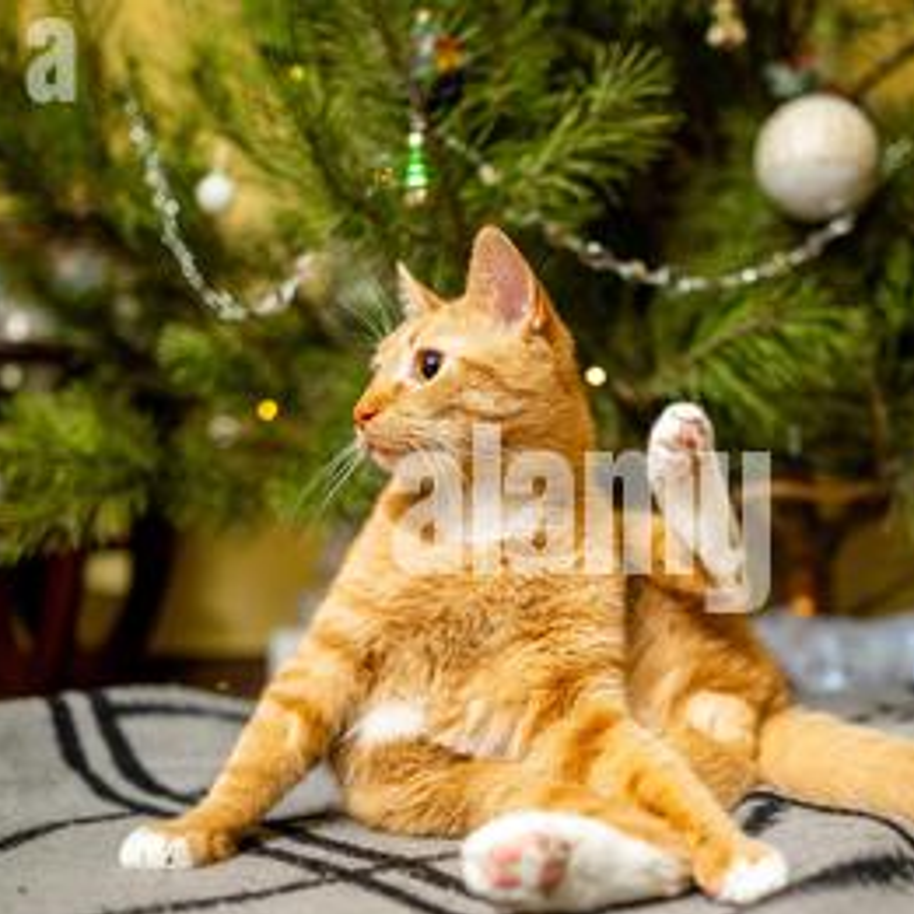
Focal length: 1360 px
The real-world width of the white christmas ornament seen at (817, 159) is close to 3.6 in.
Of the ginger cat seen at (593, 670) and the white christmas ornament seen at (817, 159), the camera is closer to the ginger cat.
